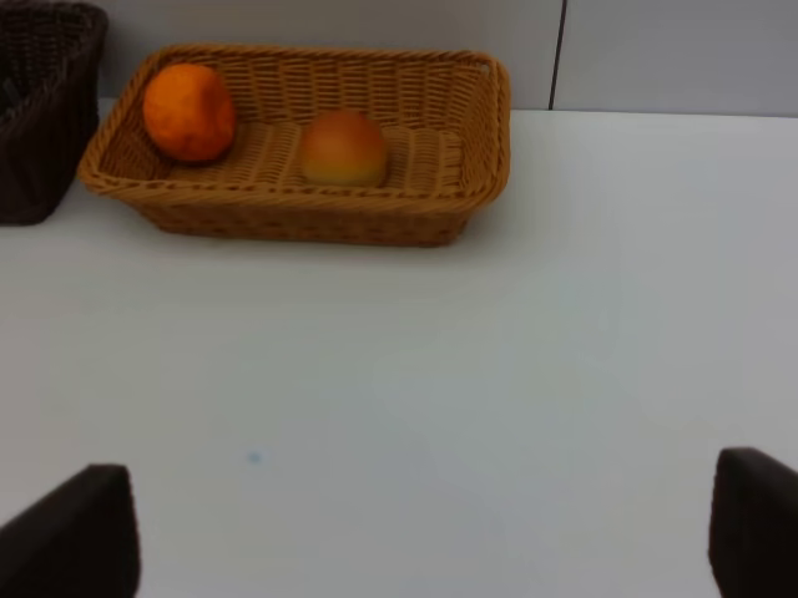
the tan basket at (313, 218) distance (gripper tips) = 407 millimetres.
